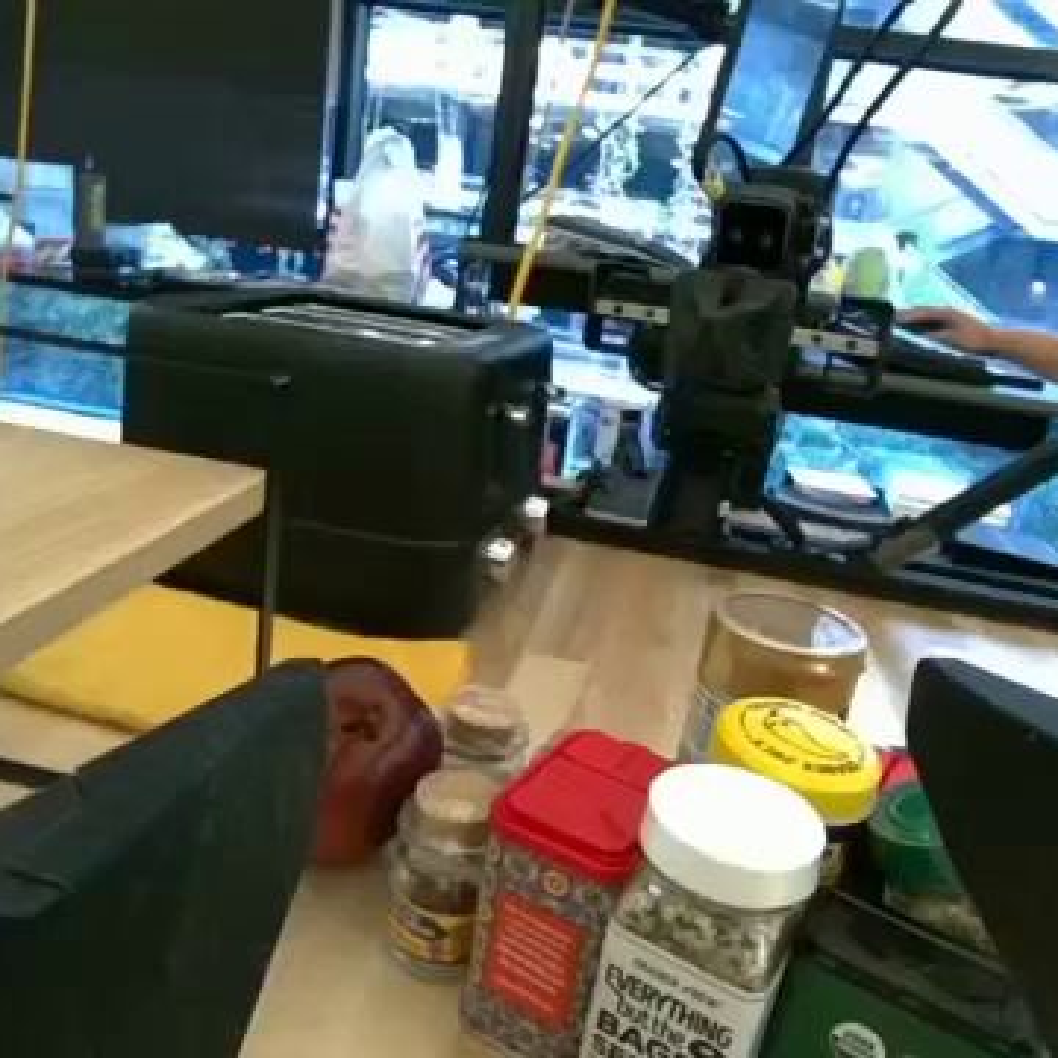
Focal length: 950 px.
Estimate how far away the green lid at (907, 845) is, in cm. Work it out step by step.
Actual size ≈ 3.0 cm
Edges: (886, 791), (925, 892)
Apparent size = √((925 - 886)² + (892 - 791)²) = 108 px
Depth = focal length × actual size / apparent size = 950 × 3.0 / 108 = 26.4 cm
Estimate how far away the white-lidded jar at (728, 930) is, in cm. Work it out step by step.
Actual size ≈ 4.4 cm
Edges: (621, 898), (789, 949)
Apparent size = √((789 - 621)² + (949 - 898)²) = 176 px
Depth = focal length × actual size / apparent size = 950 × 4.4 / 176 = 23.8 cm
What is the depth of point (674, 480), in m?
0.762
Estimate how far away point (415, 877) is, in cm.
31.2
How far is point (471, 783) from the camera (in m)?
0.322
